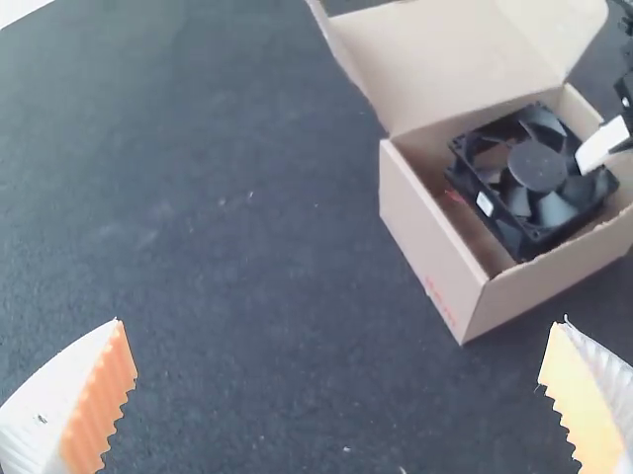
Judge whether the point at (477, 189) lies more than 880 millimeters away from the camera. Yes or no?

no

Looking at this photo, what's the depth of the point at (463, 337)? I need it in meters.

0.359 meters

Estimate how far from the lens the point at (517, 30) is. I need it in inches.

15.8 inches

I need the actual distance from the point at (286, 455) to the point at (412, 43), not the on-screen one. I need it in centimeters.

31.1 centimeters

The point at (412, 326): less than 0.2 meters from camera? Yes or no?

no

